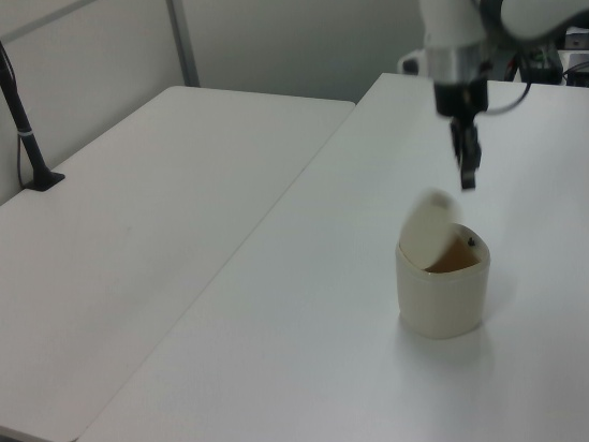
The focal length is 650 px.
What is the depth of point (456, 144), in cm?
94.1
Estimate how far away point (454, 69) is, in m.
0.86
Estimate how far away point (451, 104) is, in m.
0.89
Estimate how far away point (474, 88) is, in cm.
88.1
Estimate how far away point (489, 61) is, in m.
0.88
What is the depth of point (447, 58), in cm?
85.4
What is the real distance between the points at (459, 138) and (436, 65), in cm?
10.9
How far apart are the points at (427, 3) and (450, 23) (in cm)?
3.8
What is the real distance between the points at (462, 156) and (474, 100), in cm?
7.6
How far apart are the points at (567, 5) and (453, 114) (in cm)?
21.9
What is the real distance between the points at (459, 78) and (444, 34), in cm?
6.0
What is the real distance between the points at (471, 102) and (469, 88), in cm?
2.0
